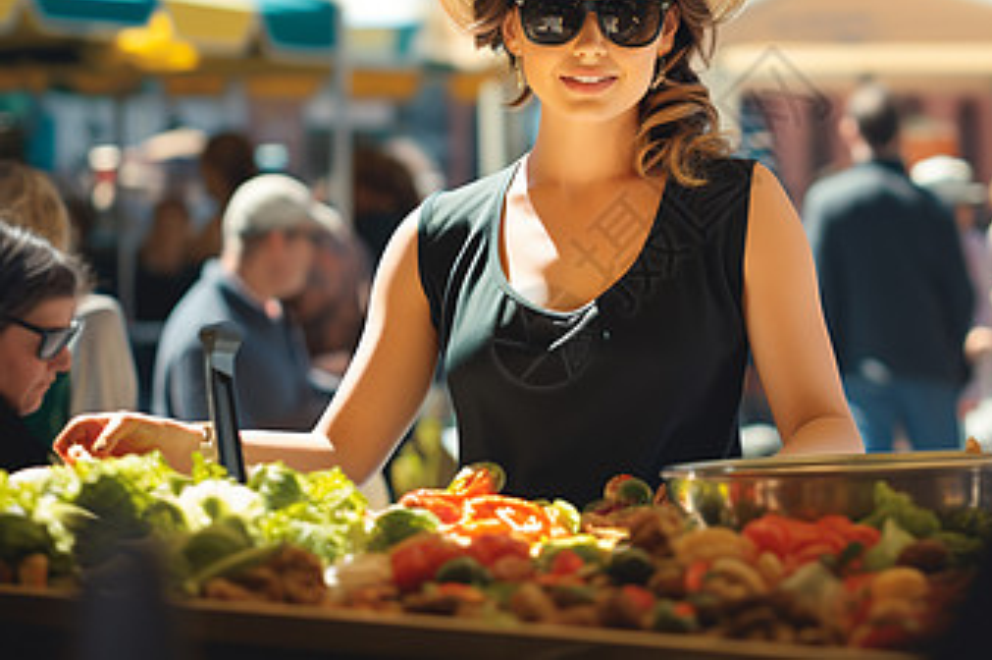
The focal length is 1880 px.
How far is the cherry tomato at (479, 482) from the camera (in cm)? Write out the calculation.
Endpoints: (447, 488), (505, 481)
Actual size ~ 7.8 cm
Size in the image = sqrt((505 - 447)**2 + (488 - 481)**2) = 58 px
Distance from the camera = focal length * actual size / size in the image = 1880 * 7.8 / 58 = 252.8 cm
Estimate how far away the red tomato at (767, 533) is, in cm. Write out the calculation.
Endpoints: (742, 533), (788, 533)
Actual size ~ 4.7 cm
Size in the image = 788 - 742 = 46 px
Distance from the camera = focal length * actual size / size in the image = 1880 * 4.7 / 46 = 192.1 cm
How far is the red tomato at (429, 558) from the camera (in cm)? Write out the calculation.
Endpoints: (392, 583), (457, 543)
Actual size ~ 7.6 cm
Size in the image = sqrt((457 - 392)**2 + (583 - 543)**2) = 76 px
Distance from the camera = focal length * actual size / size in the image = 1880 * 7.6 / 76 = 188.0 cm
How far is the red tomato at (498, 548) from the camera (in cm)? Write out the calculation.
Endpoints: (467, 550), (529, 550)
Actual size ~ 6.4 cm
Size in the image = 529 - 467 = 62 px
Distance from the camera = focal length * actual size / size in the image = 1880 * 6.4 / 62 = 194.1 cm
